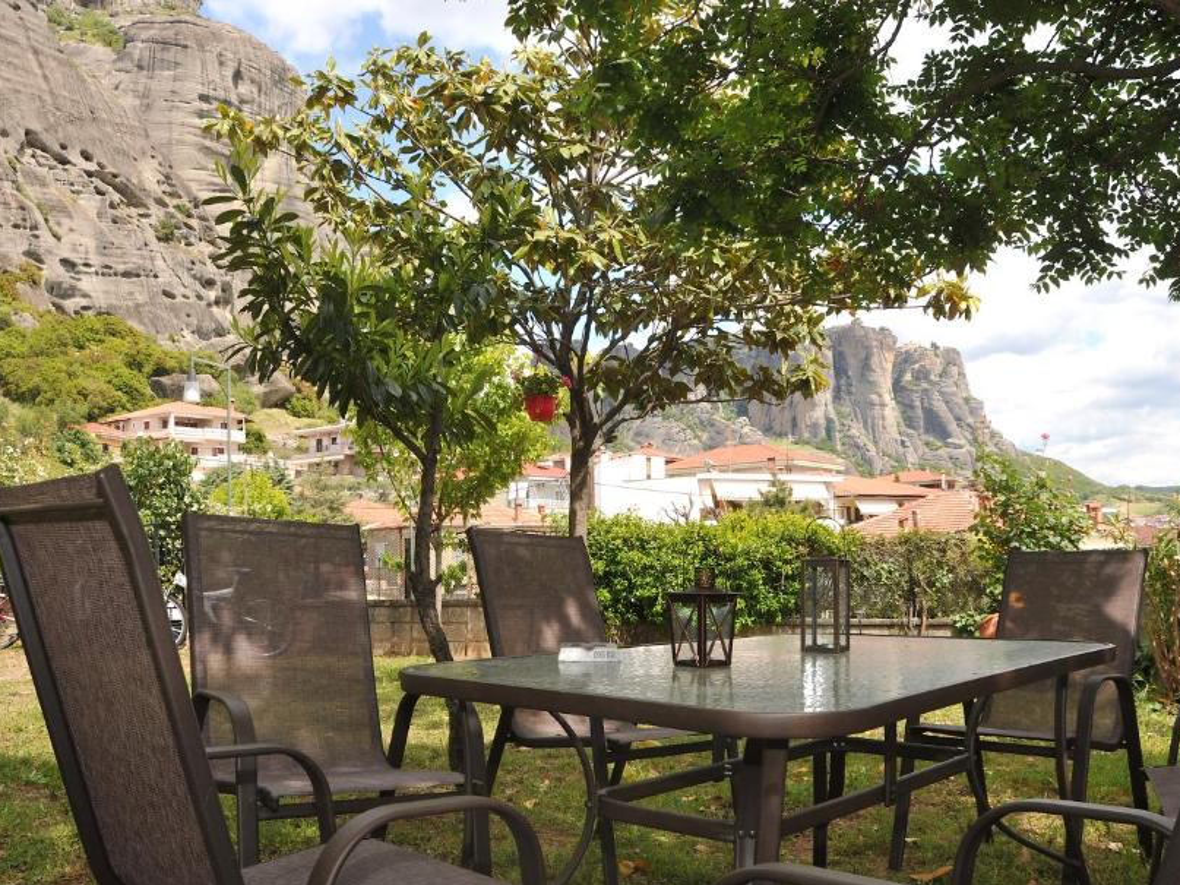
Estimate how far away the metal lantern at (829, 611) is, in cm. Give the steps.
Edge pixels: (826, 556), (825, 652)
True span ~ 27.2 cm
Span in pixels = sqrt((826 - 825)**2 + (652 - 556)**2) = 96 px
Focal length ~ 1030 px
Depth = focal length * true span / span in pixels = 1030 * 27.2 / 96 = 291.8 cm
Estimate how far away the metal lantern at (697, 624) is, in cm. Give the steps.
Edge pixels: (704, 569), (703, 667)
True span ~ 24.3 cm
Span in pixels = sqrt((704 - 703)**2 + (667 - 569)**2) = 98 px
Depth = focal length * true span / span in pixels = 1030 * 24.3 / 98 = 255.4 cm
